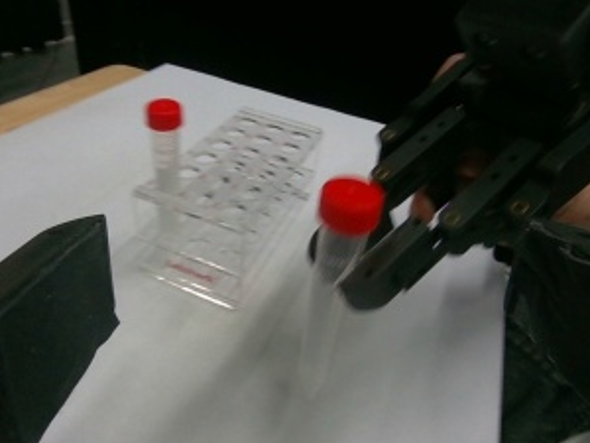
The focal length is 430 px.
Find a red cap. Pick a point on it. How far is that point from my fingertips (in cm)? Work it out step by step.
Where the fingertips would meet: at (305, 247), depth: about 11.4 cm
Red cap: at (351, 203), depth: about 14.0 cm
Forward = object depth - fingertip depth = 14.0 - 11.4 = 2.6 cm
Right of the fingertips: about 1.7 cm
Down from the fingertips: about -1.2 cm
Straight-line distance = sqrt(forward^2 + right^2 + down^2) = sqrt(2.6^2 + 1.7^2 + (-1.2)^2) = 3.3 cm
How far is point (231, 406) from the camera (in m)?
0.241
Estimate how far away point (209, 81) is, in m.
0.613
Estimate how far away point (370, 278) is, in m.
0.154
